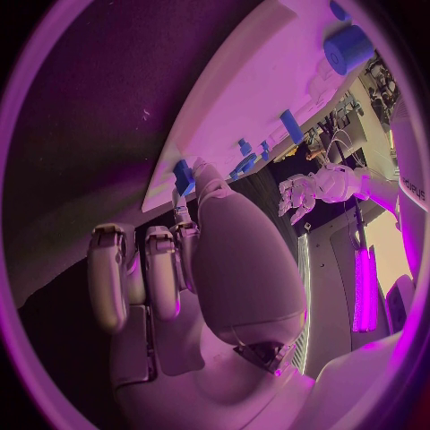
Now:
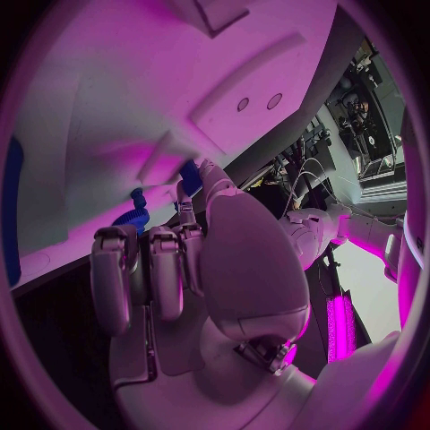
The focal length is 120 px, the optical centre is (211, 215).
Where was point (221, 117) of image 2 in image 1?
[303, 114]
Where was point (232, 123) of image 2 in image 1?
[304, 115]
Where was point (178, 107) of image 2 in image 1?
[294, 111]
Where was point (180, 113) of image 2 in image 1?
[293, 113]
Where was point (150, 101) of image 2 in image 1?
[292, 110]
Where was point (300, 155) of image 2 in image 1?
[333, 125]
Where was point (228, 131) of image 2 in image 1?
[302, 118]
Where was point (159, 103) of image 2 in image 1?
[292, 110]
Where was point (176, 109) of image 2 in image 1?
[293, 112]
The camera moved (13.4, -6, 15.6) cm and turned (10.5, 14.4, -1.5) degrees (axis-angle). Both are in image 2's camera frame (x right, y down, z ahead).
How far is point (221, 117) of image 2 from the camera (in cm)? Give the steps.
Same point in image 1: (303, 114)
Lens distortion: too large to triangulate
Depth by eye ≈ 9.0 cm
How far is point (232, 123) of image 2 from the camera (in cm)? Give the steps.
Same point in image 1: (304, 115)
Lens distortion: too large to triangulate
Depth by eye ≈ 10.5 cm
